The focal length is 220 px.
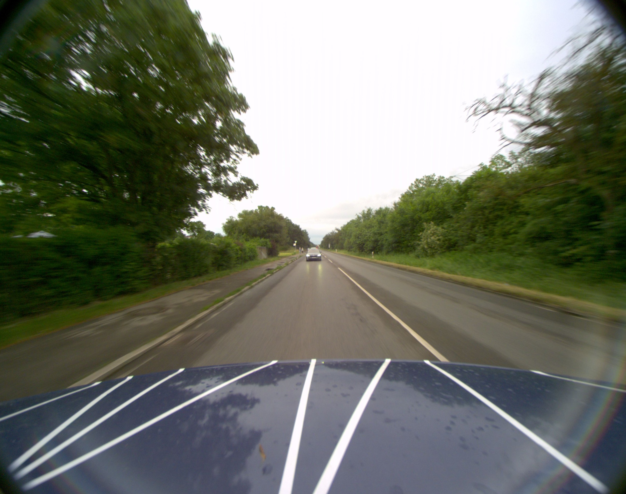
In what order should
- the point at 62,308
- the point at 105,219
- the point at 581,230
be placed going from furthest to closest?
the point at 581,230 > the point at 105,219 > the point at 62,308

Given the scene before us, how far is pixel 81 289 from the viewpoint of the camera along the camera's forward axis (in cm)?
601

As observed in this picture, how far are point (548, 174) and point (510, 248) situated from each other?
5.92m

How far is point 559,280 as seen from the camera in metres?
7.16

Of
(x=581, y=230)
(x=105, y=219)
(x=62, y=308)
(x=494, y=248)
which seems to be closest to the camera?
(x=62, y=308)

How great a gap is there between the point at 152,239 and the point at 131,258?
74.2 inches

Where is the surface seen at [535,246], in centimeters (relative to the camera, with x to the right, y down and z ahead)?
(1180, -13, 1173)

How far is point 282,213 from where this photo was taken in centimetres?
3833

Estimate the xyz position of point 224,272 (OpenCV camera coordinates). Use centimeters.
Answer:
(-581, 152, 1427)

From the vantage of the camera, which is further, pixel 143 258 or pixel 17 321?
pixel 143 258

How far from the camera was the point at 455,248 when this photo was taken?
18.5 metres

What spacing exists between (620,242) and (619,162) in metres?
2.70

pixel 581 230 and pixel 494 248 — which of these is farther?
pixel 494 248

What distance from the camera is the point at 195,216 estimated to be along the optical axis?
9.62 metres

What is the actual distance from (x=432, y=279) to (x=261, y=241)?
2373cm

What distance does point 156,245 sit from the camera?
8.47 meters

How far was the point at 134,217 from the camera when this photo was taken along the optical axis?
25.2 feet

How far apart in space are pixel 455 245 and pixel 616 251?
11773 mm

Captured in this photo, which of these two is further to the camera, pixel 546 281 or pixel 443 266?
pixel 443 266

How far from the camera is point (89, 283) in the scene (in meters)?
6.11

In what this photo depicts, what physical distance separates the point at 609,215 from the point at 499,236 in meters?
6.48

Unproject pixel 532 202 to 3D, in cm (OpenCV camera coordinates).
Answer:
(1165, -253, 1172)

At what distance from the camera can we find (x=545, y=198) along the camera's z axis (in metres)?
11.3
